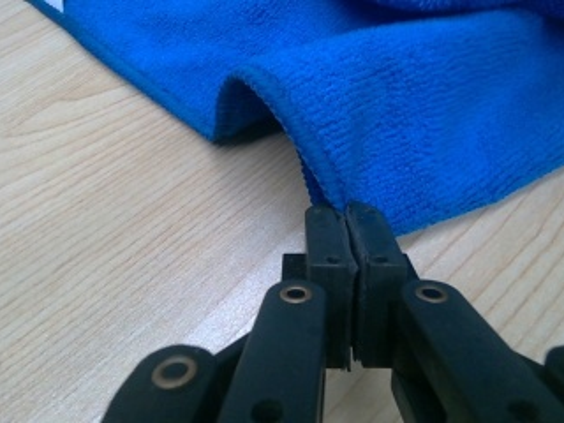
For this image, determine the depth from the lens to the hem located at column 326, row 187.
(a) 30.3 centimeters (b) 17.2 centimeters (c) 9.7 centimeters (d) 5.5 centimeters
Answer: c
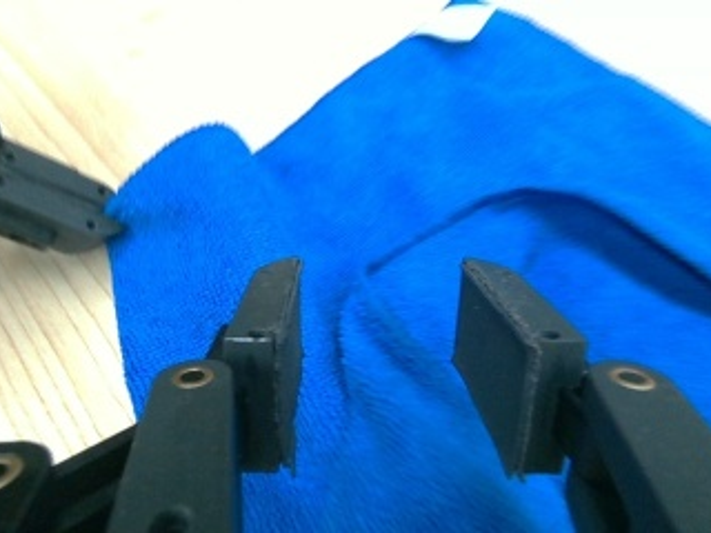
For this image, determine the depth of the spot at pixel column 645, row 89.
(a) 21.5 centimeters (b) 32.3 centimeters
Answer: a
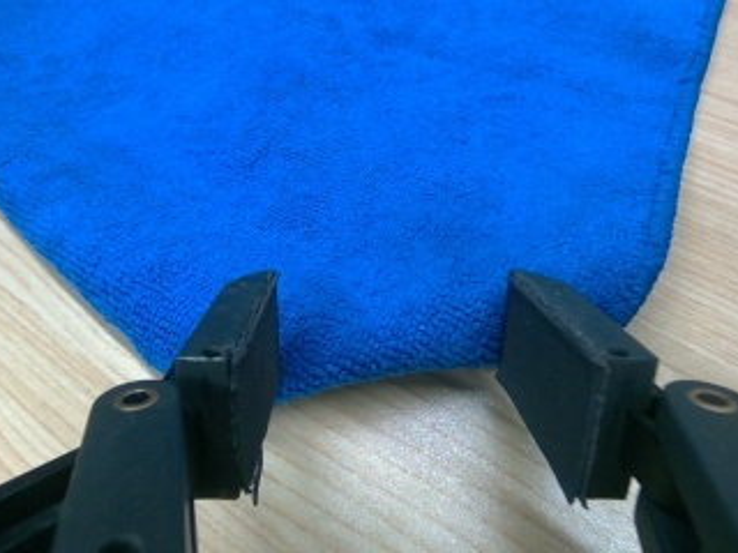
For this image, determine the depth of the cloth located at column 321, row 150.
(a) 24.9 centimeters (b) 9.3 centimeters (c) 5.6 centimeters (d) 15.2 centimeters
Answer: d
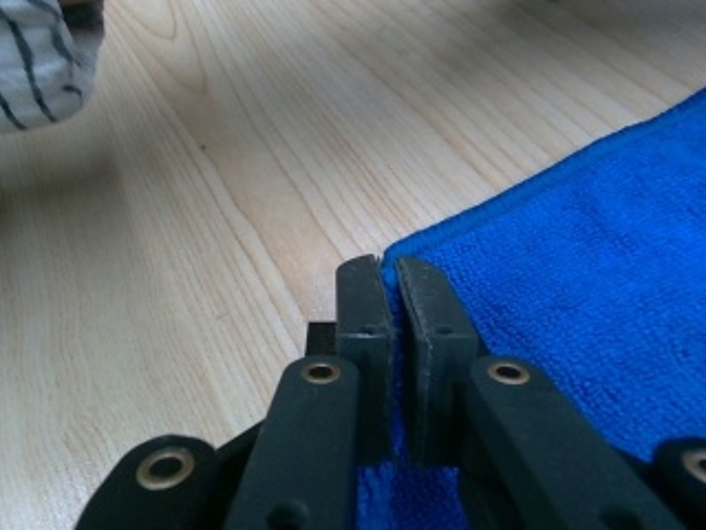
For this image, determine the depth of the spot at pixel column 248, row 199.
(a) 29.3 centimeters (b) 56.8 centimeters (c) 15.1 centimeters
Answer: c
